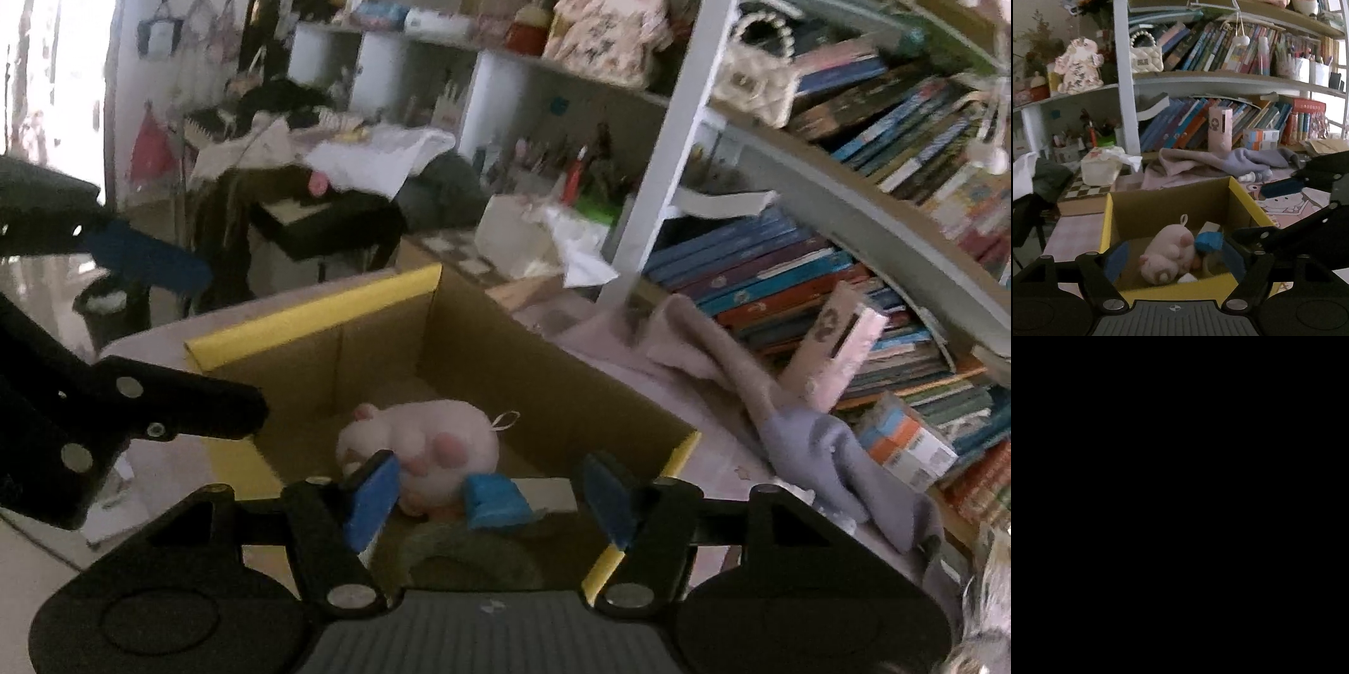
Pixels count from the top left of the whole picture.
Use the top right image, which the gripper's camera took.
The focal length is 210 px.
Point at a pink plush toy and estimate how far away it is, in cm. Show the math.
Location: (1167, 257)
Edges: (1140, 271), (1194, 238)
Size in the image = √((1194 - 1140)² + (271 - 238)²) = 63 px
True size ≈ 10.0 cm
Depth = focal length · true size / size in the image = 210 · 10.0 / 63 = 33.3 cm
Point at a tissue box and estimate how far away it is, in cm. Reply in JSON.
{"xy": [1099, 170], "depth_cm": 50.8}
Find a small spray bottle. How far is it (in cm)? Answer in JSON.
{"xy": [1255, 176], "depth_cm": 60.4}
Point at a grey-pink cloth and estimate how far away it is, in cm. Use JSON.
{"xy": [1217, 164], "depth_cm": 62.2}
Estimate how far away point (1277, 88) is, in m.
0.843
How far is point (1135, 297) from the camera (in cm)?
19.4
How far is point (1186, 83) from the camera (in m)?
0.800
